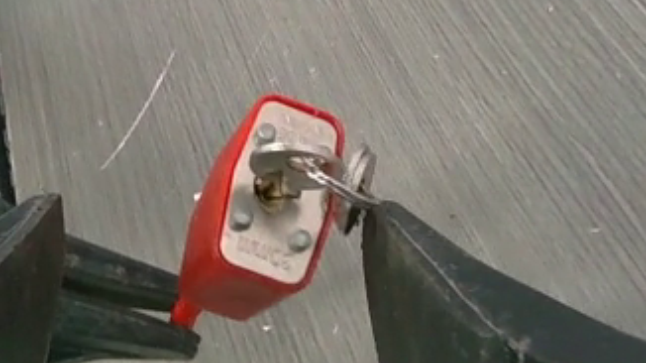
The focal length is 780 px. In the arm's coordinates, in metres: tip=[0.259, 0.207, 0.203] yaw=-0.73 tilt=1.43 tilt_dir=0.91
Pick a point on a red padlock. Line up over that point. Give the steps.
Red padlock: pixel (254, 254)
Going straight down, the gripper lands at: (211, 213)
Gap right in the picture ≈ 0.015 m
Gap up in the picture ≈ -0.016 m
Picture right, in the arm's axes = (cos(yaw), sin(yaw)) = (cos(-0.73), sin(-0.73)) = (0.745, -0.667)
Picture up, in the arm's axes = (-sin(yaw), cos(yaw)) = (0.667, 0.745)
Move = gap right × picture right + gap up × picture up = 0.015 × (0.745, -0.667) + (-0.016) × (0.667, 0.745) = (0.001, -0.022) m
Target = tip + move = (0.259, 0.207) + (0.001, -0.022) = (0.260, 0.185) m
Length of the move = √(0.001² + (-0.022)²) = 0.022 m
Lined up to begin with (within 0.02 m)? 0.022 ≥ 0.02, so no
